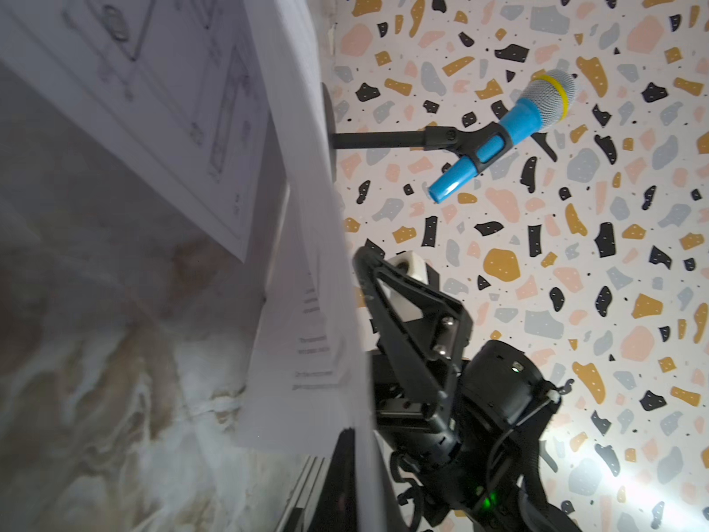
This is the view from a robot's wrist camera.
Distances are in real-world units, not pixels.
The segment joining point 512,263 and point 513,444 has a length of 14.3 in.
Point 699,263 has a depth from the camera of 20.1 in.
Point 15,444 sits 2.7 in from the camera.
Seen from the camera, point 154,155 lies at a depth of 4.4 in.
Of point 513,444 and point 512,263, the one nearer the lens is point 513,444.
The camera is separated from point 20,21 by 2.8 in.
